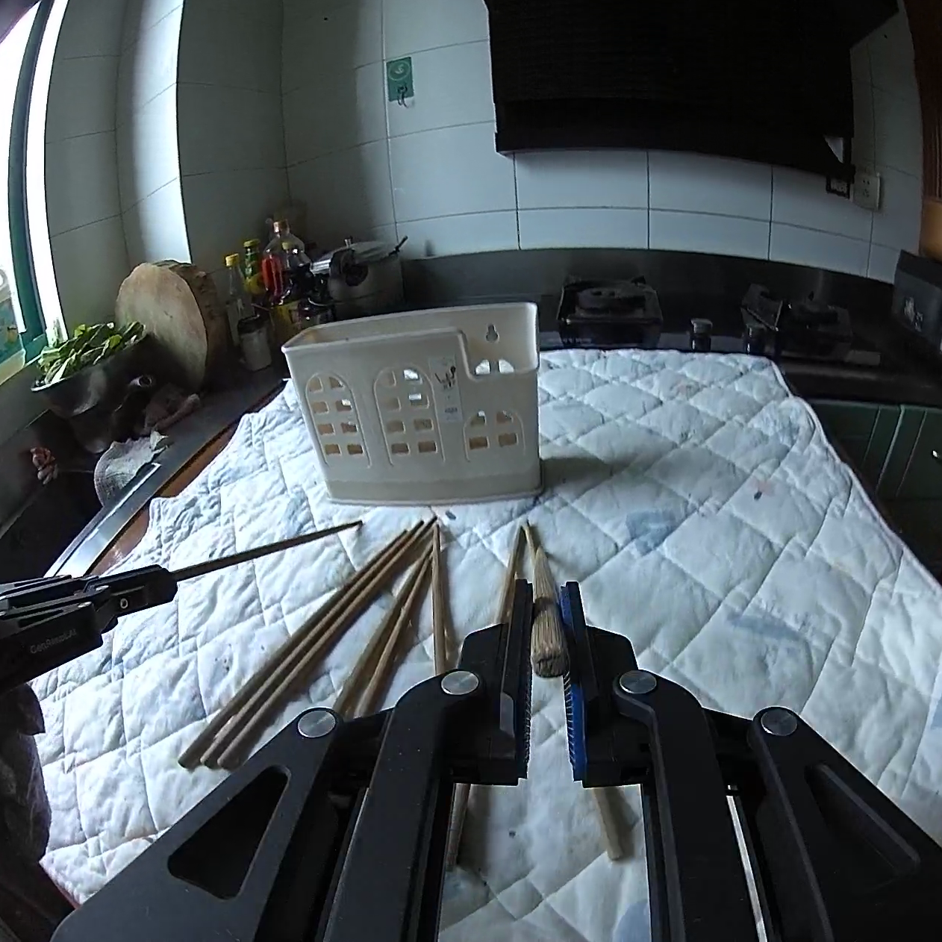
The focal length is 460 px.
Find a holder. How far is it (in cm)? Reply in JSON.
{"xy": [422, 413], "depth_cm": 32.3}
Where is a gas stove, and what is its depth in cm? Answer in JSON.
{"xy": [609, 301], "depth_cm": 84.2}
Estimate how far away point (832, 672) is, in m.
0.21
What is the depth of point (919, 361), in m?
0.71
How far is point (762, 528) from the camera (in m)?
0.32
